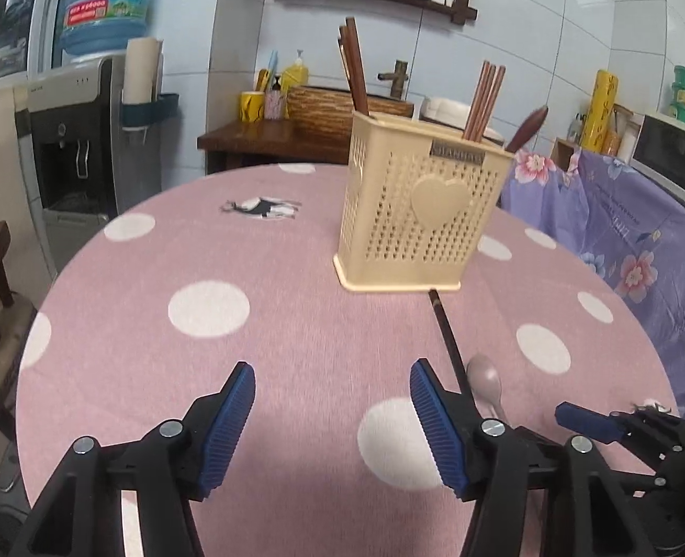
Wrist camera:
Input: Please report the distance between the lens and pixel (406, 330). Measure in m. Round it. Reply in plain English.
Output: The z-distance from the camera to pixel (406, 330) is 0.27 m.
Input: Pixel (516, 323) from pixel (213, 517), distance (m)? Round it. Reply in plain English.
Output: The distance separating pixel (516, 323) and pixel (213, 517) is roughly 0.32 m.
Input: How far into the scene is pixel (525, 412), counting from the camera (m)? Round it. Reply in plain English.
Output: Relative to the camera, pixel (525, 412) sits at a depth of 0.21 m.
